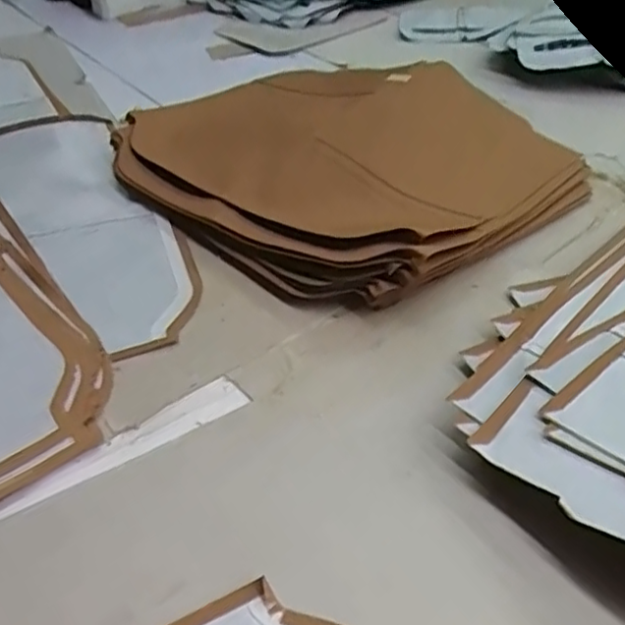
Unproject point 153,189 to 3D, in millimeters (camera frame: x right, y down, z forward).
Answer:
(-156, -122, 648)

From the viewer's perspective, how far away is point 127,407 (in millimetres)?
446

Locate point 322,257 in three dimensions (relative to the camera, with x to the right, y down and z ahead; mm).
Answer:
(8, -44, 533)

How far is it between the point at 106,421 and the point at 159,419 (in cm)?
3.6

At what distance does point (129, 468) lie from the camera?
0.41 metres

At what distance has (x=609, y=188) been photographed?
25.43 inches

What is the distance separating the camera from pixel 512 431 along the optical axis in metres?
0.39

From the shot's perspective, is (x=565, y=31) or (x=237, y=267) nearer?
(x=237, y=267)

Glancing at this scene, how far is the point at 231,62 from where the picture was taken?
0.98 metres

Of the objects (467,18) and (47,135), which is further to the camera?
(467,18)

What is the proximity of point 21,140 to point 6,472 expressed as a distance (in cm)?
55.6

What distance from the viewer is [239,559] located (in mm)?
364

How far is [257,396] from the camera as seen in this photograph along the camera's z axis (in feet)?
1.49

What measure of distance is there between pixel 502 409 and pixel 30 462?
291mm

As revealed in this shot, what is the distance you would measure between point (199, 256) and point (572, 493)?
0.37 m

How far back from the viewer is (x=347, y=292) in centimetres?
51.4

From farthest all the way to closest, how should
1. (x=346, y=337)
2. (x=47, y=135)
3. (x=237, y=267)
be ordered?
1. (x=47, y=135)
2. (x=237, y=267)
3. (x=346, y=337)

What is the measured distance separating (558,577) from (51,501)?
0.956 feet

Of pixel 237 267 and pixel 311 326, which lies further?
pixel 237 267

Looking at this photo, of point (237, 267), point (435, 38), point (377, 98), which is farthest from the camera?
point (435, 38)

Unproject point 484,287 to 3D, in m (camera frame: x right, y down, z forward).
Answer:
(0.141, -0.020, 0.535)

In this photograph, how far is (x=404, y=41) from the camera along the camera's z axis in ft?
3.35

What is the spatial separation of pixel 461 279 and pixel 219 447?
25.0cm
